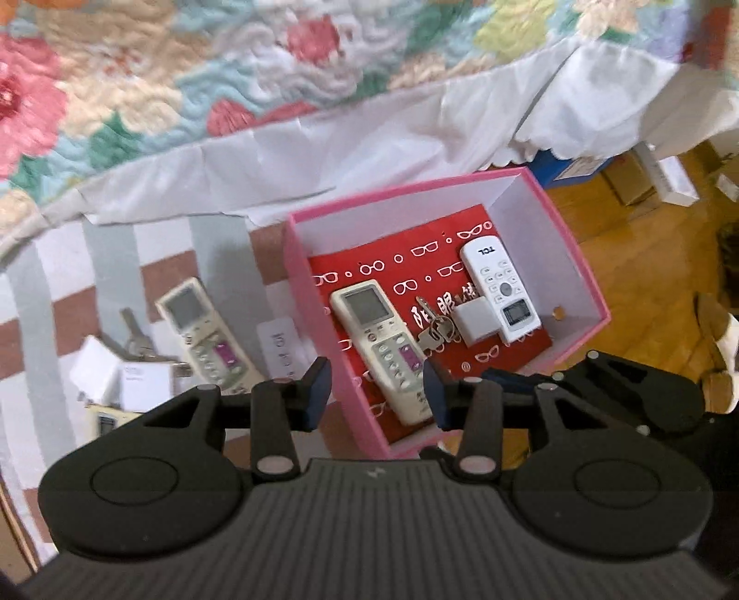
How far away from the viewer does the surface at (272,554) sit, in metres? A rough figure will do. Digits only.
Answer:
0.04
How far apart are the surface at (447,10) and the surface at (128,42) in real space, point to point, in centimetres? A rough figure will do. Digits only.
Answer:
24
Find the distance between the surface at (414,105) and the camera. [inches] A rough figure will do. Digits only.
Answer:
13
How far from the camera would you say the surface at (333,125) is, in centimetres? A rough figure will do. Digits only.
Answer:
32
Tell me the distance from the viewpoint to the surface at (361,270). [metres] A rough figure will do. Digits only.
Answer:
0.36
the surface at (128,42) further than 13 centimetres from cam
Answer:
yes
